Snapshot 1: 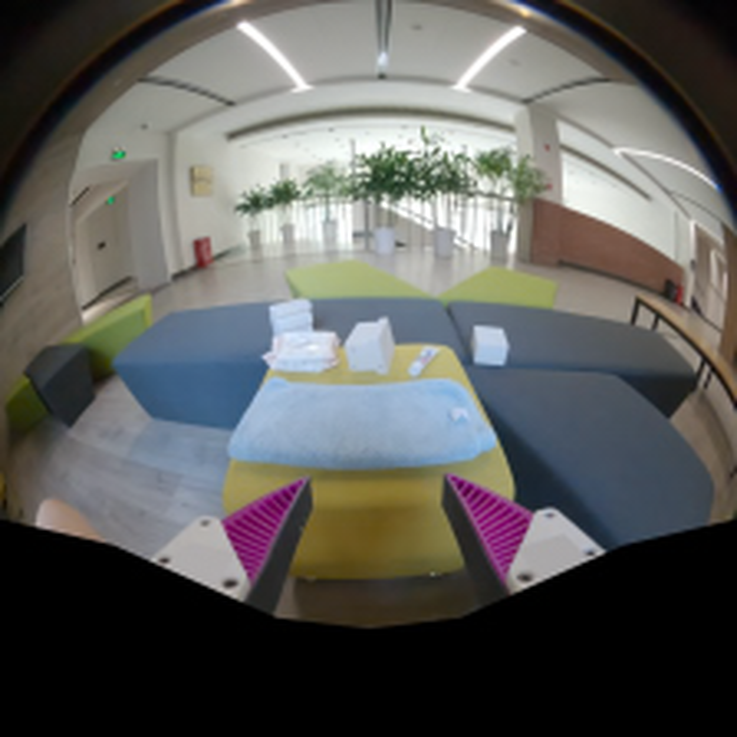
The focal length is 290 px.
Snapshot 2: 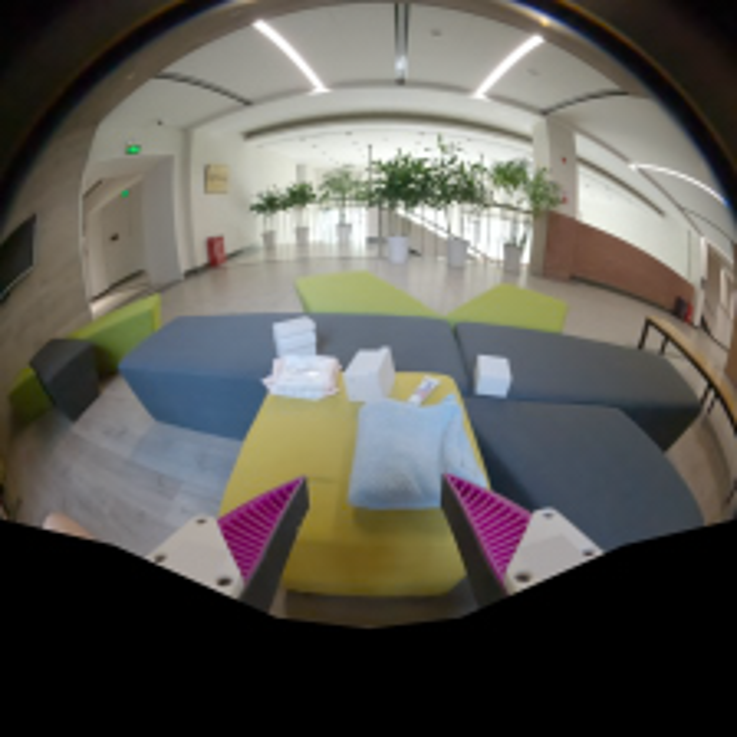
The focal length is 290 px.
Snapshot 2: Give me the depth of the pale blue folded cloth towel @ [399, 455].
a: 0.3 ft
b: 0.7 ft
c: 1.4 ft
c
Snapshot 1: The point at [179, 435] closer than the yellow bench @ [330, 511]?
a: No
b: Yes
a
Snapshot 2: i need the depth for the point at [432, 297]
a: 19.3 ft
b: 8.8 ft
b
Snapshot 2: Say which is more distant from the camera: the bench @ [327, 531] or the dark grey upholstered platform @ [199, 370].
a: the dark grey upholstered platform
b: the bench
a
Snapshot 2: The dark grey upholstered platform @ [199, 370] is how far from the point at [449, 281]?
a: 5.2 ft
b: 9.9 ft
b
